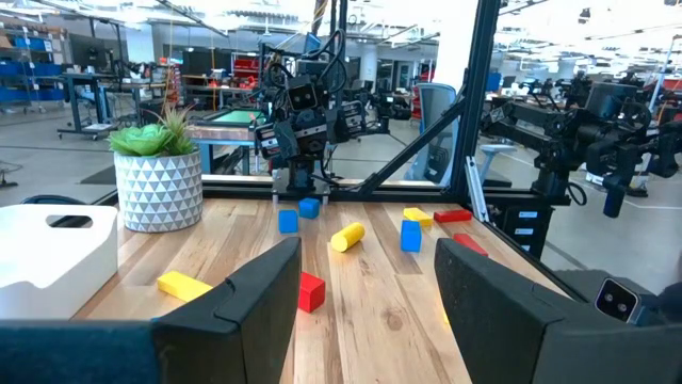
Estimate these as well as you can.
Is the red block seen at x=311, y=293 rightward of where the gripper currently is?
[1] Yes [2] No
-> [2] No
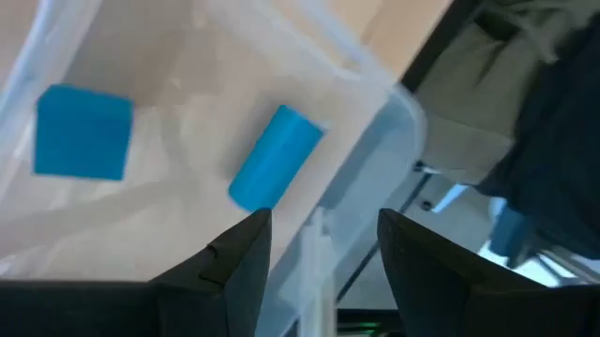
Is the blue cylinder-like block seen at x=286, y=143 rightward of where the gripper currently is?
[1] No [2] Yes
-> [1] No
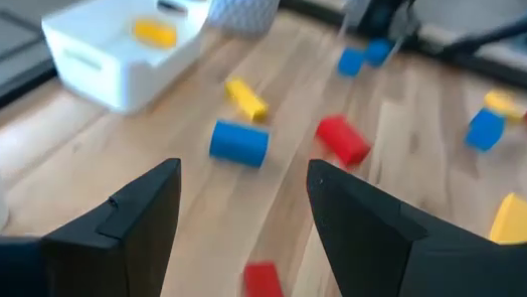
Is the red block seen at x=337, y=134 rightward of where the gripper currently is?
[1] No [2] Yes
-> [2] Yes
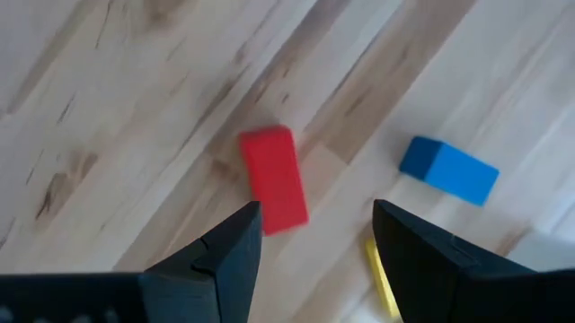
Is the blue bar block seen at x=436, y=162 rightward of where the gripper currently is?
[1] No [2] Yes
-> [2] Yes
